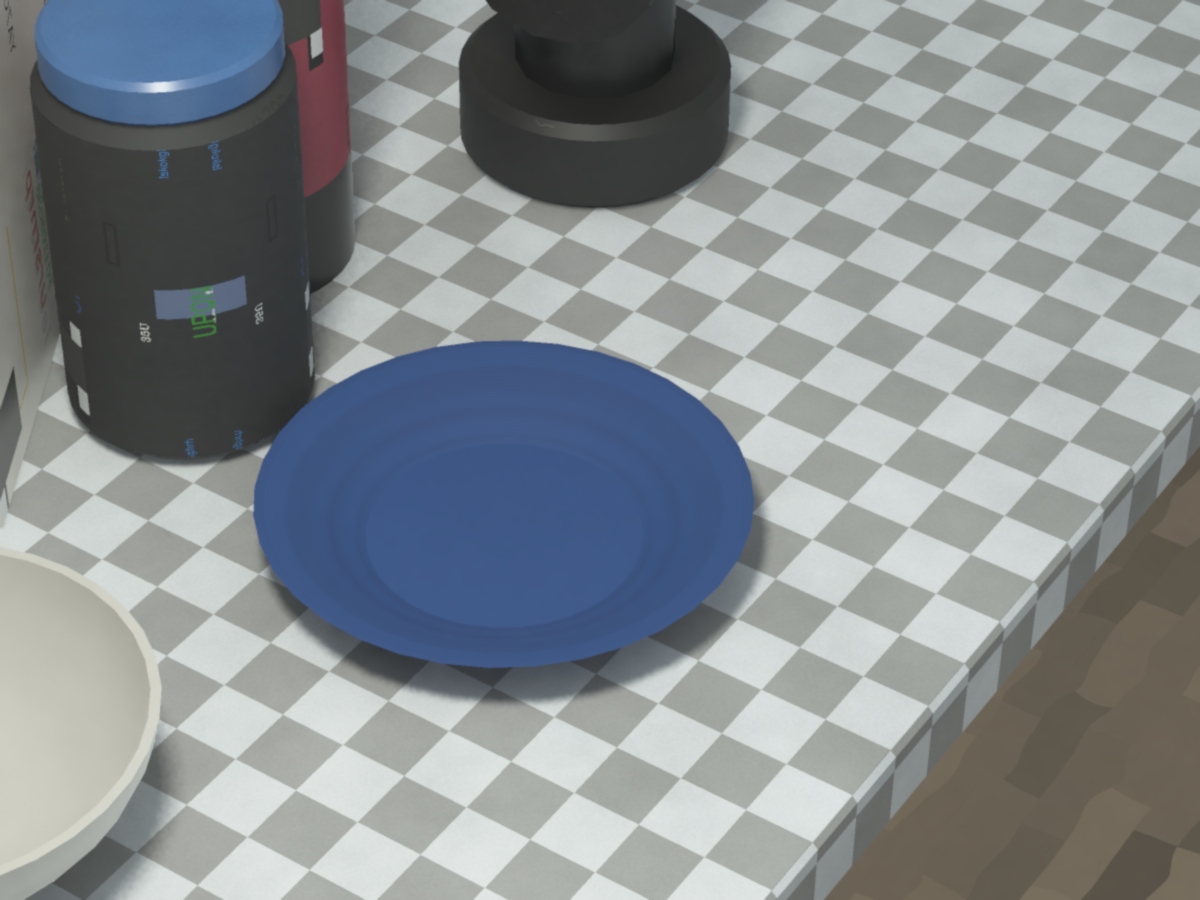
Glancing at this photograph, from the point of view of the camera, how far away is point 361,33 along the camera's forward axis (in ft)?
3.964

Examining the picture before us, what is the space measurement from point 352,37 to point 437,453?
0.825ft

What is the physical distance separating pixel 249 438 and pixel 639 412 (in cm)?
12.3

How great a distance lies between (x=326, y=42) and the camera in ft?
3.386

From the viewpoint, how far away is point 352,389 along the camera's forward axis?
1.015 m

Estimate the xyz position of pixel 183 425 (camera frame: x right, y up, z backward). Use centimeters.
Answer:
(-13.0, 0.8, -100.0)

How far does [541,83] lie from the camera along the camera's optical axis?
1.118 metres

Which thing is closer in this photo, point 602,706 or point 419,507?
point 602,706

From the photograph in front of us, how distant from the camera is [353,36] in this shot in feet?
3.958

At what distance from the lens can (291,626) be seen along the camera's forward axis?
3.143 ft

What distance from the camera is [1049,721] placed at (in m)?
2.265

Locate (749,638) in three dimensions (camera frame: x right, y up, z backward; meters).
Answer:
(0.045, -0.056, -0.956)

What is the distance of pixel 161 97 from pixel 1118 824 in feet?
4.588

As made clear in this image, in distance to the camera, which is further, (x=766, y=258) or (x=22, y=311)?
(x=766, y=258)

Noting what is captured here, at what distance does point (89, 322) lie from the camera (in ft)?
3.231

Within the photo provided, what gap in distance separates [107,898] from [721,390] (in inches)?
11.11

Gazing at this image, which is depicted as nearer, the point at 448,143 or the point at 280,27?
the point at 280,27
